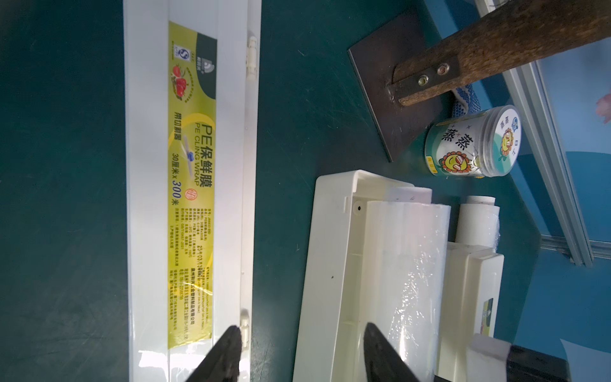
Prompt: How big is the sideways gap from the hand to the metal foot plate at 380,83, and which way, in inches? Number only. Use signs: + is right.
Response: +3.9

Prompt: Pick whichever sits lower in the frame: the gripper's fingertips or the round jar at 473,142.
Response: the gripper's fingertips

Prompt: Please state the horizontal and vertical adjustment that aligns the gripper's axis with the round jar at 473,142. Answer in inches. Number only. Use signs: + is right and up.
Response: [+8.6, +1.4]

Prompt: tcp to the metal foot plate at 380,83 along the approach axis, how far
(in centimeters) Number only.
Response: 24.2

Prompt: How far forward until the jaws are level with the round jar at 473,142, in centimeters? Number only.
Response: 21.6

